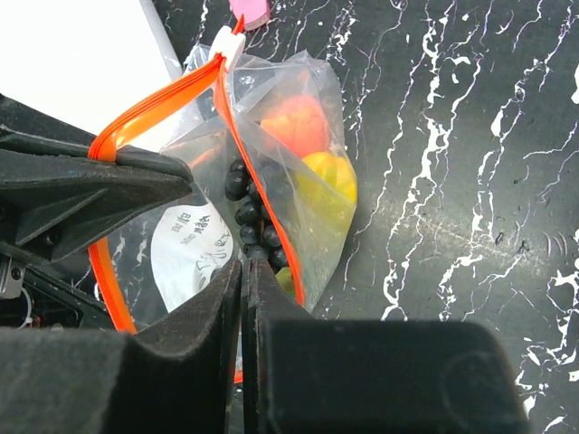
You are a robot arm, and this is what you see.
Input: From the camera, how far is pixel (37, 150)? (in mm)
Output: 148 mm.
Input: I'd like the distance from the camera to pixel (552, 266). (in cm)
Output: 37.3 cm.
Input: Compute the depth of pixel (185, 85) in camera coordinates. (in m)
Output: 0.149 m.
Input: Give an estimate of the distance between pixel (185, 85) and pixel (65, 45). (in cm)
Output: 54.0 cm.
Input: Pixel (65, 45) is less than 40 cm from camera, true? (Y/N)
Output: N.
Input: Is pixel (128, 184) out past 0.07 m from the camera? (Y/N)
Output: Y.
